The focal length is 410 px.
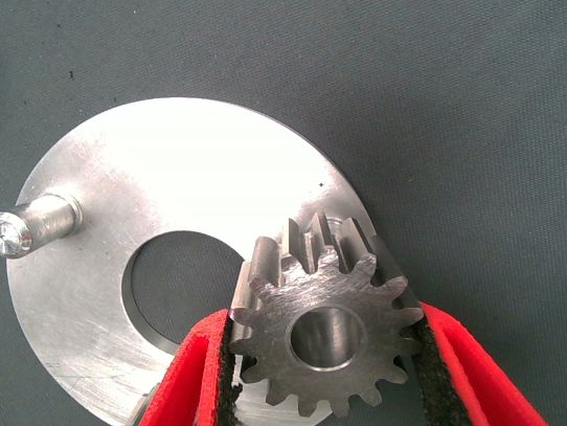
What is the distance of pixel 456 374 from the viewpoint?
0.07 metres

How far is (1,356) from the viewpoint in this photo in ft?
0.53

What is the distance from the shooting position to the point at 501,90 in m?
0.12

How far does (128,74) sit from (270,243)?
0.255 ft

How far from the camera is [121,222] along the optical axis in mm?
137

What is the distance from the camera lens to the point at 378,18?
12.2cm

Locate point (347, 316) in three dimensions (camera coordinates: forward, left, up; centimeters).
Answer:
(8.6, -1.4, -2.2)

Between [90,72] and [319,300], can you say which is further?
[90,72]

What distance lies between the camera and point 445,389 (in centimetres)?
7.1

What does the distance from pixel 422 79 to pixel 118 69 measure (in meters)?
0.10

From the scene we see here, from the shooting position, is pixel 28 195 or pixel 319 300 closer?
pixel 319 300

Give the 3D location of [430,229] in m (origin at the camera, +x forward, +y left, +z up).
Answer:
(0.136, -0.050, -0.006)

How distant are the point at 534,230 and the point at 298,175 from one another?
81 mm

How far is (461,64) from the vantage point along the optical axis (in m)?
0.12

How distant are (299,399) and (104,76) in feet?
0.38

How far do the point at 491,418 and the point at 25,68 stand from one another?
0.16 metres

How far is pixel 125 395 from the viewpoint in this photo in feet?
0.52

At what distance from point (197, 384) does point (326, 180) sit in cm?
7.3

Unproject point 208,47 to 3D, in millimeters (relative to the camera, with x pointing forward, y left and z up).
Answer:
(128, 23, 52)

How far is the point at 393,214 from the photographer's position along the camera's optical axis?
135 mm
